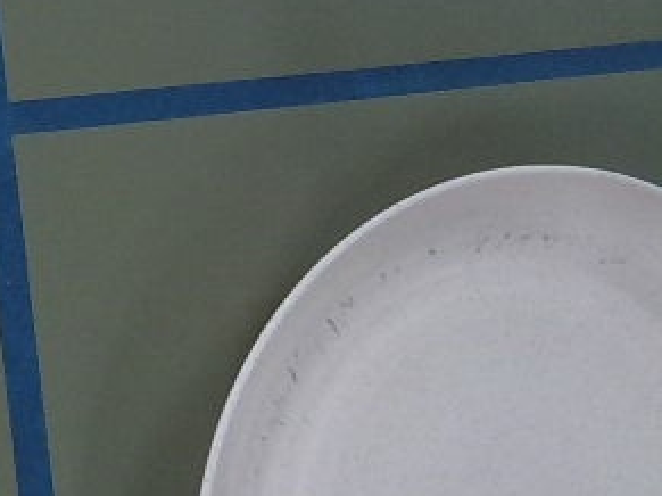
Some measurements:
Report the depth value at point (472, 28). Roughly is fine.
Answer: I'd estimate 14 in.
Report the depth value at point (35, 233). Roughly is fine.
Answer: I'd estimate 12 in.
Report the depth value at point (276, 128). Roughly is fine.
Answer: I'd estimate 13 in.
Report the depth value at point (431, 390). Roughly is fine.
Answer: I'd estimate 14 in.
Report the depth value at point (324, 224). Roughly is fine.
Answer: I'd estimate 13 in.
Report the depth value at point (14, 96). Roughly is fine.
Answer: I'd estimate 12 in.
